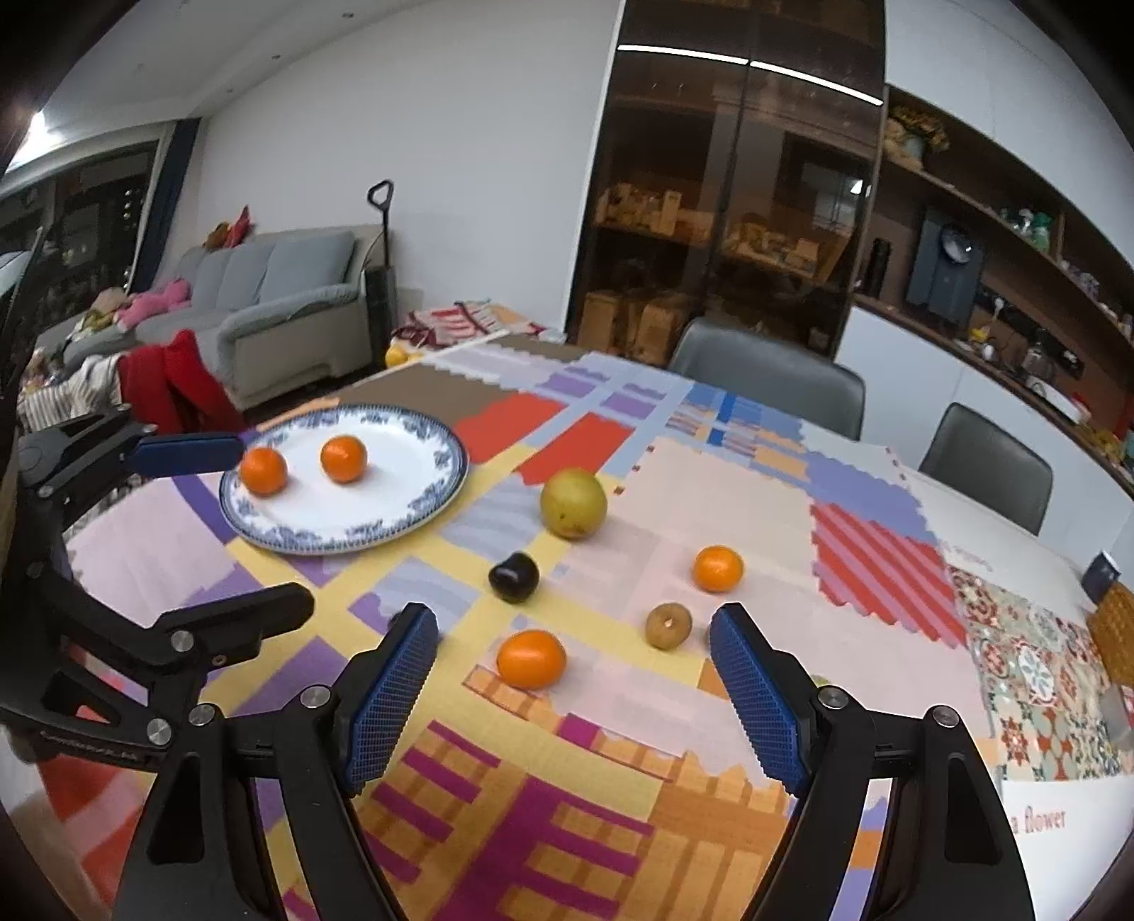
**If I want a cropped picture showing the partly hidden orange at pixel <344, 455> without the yellow-green fruit at pixel <573, 500>, should I cut from the left or right side?**
Right.

**If a laser pointer held at the yellow-green fruit at pixel <573, 500> put its dot on the partly hidden orange at pixel <344, 455>, in which direction across the image was it shining, right or left?**
Left.

**If the wrist turned the camera away from the large orange at pixel <261, 468>, would it be turning left or right?**
Right.

